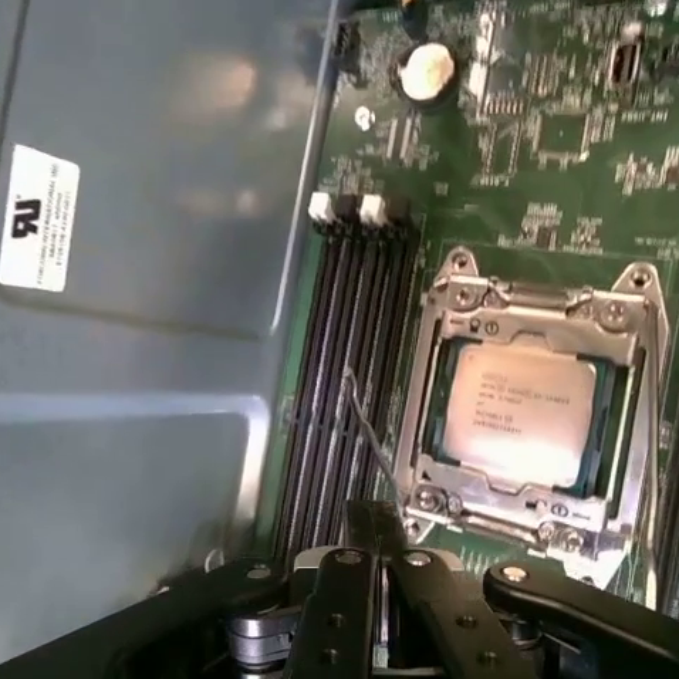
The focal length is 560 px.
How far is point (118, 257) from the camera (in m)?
0.145
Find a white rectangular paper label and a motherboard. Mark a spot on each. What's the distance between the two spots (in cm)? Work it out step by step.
White rectangular paper label: pixel (36, 242), depth ≈ 12.4 cm
Motherboard: pixel (541, 280), depth ≈ 18.1 cm
Gap in the image plane ≈ 13.4 cm
Depth gap = 18.1 − 12.4 = 5.7 cm
Total distance = √(gap in the image plane² + depth gap²) = √(13.4² + 5.7²) = 14.6 cm
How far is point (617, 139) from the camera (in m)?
0.174
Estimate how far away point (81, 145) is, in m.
0.130
